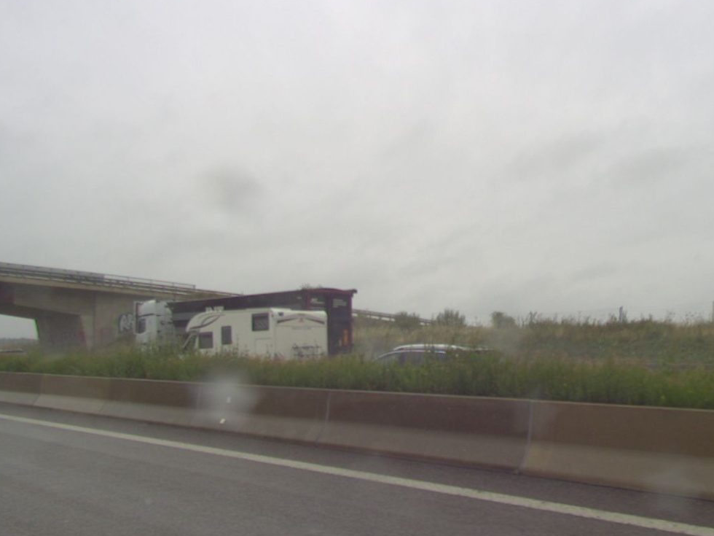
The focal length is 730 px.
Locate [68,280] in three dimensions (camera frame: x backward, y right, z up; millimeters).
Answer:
(-68742, -25569, -1250)

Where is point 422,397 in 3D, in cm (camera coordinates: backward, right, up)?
(-1015, 94, -177)

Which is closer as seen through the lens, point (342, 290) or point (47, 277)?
point (342, 290)

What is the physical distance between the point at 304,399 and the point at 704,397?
230 inches

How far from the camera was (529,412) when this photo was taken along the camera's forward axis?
26.2 feet

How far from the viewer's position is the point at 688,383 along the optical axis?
7558 mm

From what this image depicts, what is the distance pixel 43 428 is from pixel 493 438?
10385 millimetres

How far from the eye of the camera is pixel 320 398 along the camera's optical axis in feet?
36.6

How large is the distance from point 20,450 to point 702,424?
10.1m

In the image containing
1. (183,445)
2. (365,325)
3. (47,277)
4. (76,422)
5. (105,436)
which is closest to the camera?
(183,445)

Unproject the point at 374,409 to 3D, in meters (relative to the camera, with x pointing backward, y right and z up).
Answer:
(-9.87, 0.26, -1.88)

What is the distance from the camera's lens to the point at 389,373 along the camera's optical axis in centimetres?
1059

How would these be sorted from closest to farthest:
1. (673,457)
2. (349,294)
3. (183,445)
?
(673,457) → (183,445) → (349,294)

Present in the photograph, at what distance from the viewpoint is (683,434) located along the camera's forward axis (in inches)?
261

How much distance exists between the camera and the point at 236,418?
12032 millimetres

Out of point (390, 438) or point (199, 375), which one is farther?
point (199, 375)

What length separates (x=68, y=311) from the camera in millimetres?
69616

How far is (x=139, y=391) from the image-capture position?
48.0 feet

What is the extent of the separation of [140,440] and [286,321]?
11087 mm

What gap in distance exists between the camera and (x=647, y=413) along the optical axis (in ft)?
23.8

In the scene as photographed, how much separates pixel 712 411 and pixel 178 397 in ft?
31.3

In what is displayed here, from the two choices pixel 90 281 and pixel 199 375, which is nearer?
pixel 199 375

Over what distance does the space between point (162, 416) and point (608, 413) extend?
9.02m
